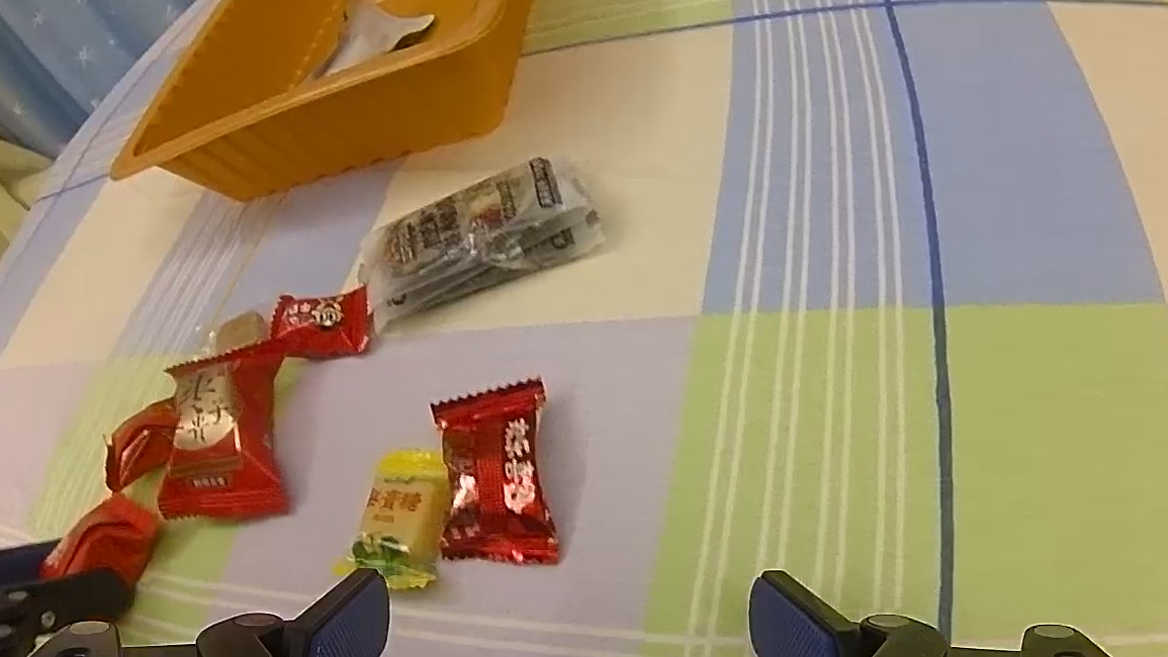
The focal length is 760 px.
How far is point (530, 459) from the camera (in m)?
0.20
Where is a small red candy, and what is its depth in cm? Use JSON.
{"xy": [501, 517], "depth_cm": 20.0}
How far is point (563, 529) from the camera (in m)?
0.20
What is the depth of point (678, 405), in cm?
21.3
